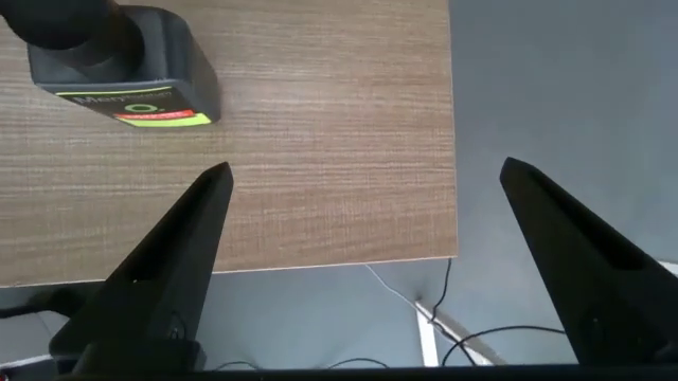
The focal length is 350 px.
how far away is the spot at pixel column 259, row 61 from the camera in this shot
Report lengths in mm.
About 270 mm from the camera.
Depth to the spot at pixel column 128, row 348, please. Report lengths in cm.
Roughly 6.2 cm.
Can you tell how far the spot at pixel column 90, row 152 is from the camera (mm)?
Somewhere near 258 mm.
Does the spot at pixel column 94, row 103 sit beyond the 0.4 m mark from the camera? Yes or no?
no
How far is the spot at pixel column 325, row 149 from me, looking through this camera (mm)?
Close to 281 mm.
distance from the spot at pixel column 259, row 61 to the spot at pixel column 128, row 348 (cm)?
About 24.6 cm, straight-line.
